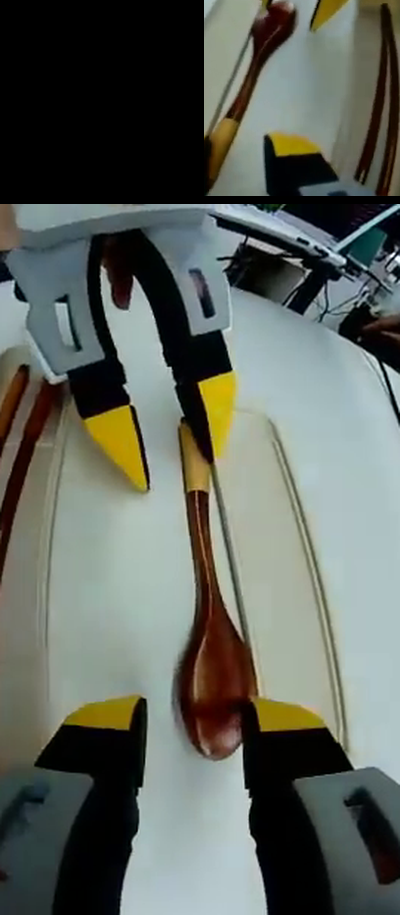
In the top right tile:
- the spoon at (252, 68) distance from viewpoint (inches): 6.1
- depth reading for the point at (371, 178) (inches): 4.7
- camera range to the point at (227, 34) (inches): 6.9
